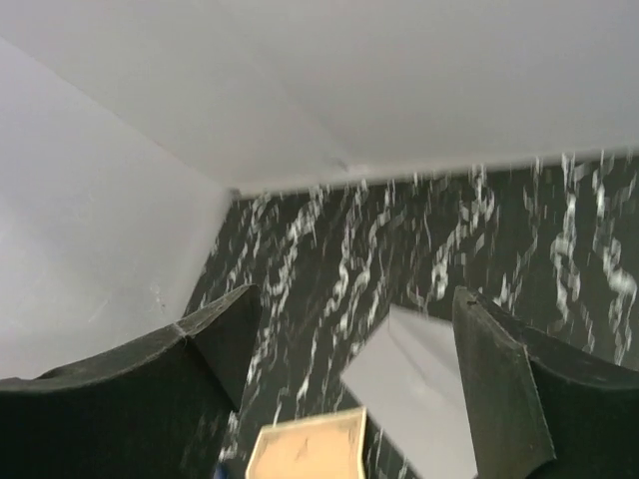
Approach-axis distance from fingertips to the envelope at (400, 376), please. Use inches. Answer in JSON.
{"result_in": 5.6}
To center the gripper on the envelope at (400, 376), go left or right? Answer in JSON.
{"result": "right"}
